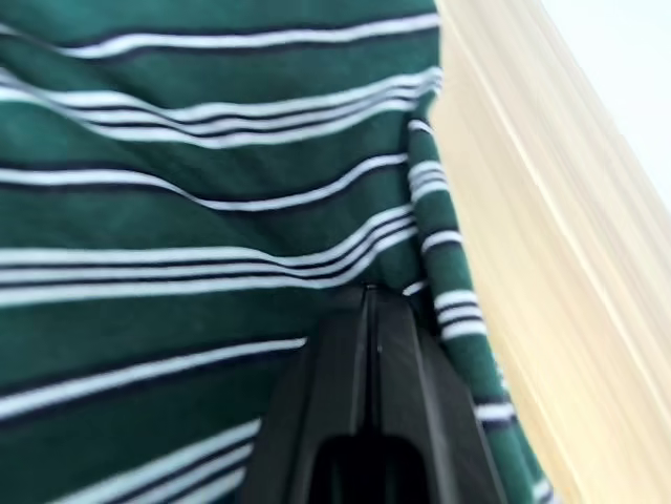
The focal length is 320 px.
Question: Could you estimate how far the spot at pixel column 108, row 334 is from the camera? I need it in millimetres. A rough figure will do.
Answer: 87

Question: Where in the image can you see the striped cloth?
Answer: column 209, row 209

